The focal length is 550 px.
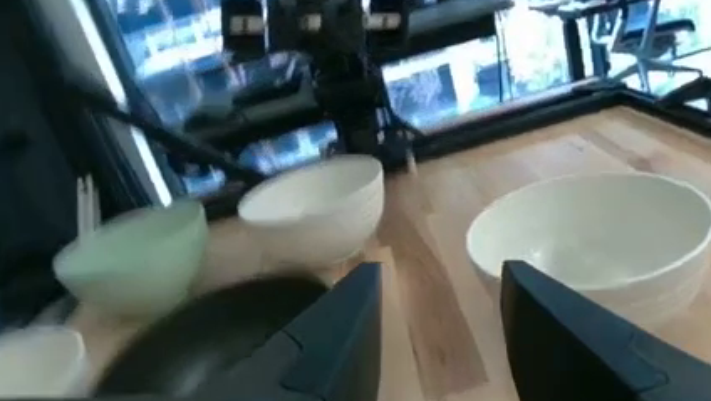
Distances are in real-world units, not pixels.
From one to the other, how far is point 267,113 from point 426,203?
0.602 m

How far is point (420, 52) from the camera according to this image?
3.659 feet

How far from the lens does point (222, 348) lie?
396 millimetres

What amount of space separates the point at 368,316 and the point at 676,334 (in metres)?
0.322

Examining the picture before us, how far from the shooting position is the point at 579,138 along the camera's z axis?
0.676 metres

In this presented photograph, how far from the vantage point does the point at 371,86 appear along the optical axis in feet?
2.354

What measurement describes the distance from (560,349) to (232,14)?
0.551 meters

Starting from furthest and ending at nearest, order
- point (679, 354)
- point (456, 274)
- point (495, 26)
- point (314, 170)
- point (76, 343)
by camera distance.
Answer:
point (495, 26) > point (314, 170) > point (456, 274) > point (76, 343) > point (679, 354)

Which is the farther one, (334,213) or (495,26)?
(495,26)

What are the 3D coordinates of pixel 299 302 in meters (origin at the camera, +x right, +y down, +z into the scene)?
(-0.037, 0.070, 0.376)

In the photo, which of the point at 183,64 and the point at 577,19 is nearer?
the point at 577,19

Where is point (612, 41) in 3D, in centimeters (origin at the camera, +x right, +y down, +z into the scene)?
(167.3, -103.5, 339.8)

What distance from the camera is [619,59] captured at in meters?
3.428

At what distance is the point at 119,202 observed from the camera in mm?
776

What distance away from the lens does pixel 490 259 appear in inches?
14.16

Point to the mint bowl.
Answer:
(136, 252)

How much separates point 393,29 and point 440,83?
2948 millimetres

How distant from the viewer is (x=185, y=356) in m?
0.384
